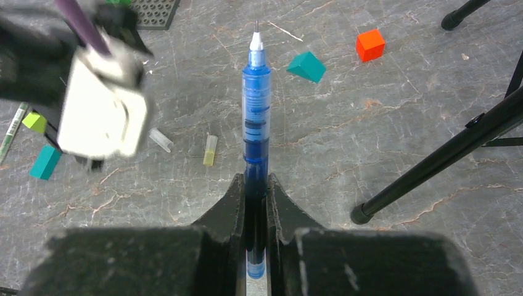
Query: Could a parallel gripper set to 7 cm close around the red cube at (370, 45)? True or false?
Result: true
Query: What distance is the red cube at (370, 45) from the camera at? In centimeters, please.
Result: 32 cm
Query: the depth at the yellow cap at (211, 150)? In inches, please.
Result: 14 in
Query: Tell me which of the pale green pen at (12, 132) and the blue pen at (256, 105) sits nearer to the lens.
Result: the blue pen
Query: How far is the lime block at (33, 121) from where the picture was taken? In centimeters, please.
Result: 41 cm
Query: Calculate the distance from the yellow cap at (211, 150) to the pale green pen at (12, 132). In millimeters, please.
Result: 370 mm
